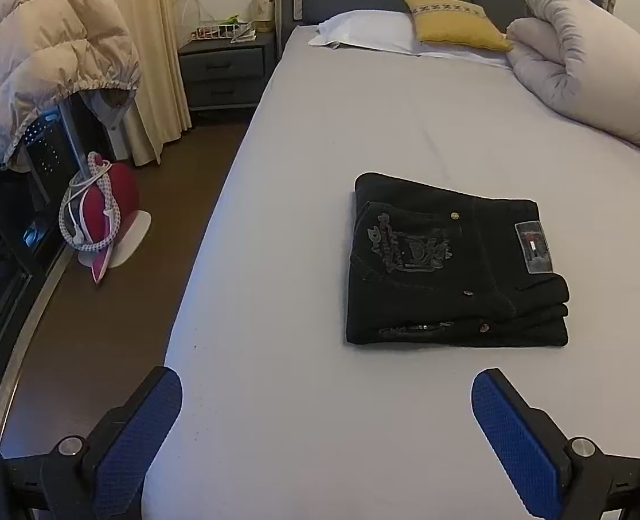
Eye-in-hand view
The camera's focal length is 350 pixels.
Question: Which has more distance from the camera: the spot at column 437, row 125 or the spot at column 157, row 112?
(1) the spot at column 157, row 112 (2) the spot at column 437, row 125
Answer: (1)

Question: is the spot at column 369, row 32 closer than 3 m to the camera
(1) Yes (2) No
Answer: (1)

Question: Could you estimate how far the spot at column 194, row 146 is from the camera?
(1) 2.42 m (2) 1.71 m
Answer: (2)

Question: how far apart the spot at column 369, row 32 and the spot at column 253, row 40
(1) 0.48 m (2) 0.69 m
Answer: (2)

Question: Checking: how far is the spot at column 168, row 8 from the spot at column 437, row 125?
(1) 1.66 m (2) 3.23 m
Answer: (1)

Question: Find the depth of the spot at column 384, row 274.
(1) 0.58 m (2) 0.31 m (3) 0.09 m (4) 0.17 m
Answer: (2)

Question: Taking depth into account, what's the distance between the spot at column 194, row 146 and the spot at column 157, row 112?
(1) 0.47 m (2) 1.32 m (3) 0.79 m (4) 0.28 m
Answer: (4)

